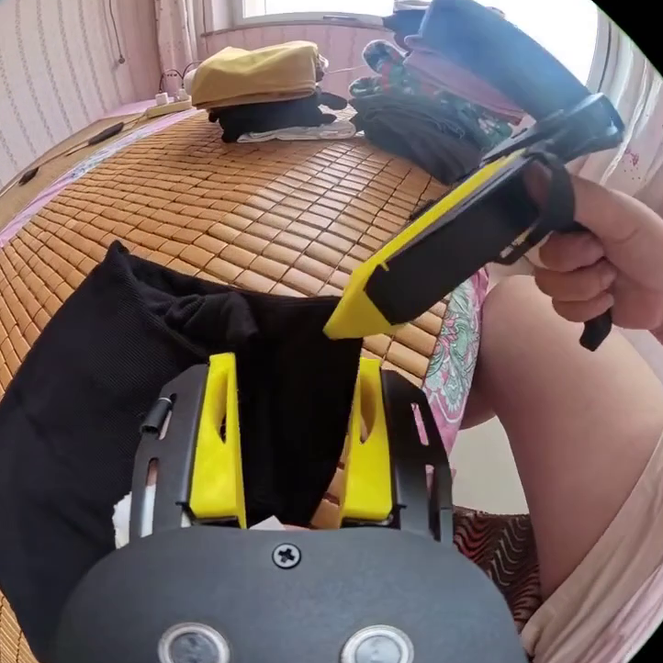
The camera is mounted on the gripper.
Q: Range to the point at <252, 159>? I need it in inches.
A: 17 inches
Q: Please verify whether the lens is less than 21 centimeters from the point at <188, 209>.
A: no
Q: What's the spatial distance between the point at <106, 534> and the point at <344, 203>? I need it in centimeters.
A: 48 centimeters
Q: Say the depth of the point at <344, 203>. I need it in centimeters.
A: 36 centimeters
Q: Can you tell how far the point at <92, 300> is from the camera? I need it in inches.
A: 8 inches
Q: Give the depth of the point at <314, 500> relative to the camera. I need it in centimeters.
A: 16 centimeters
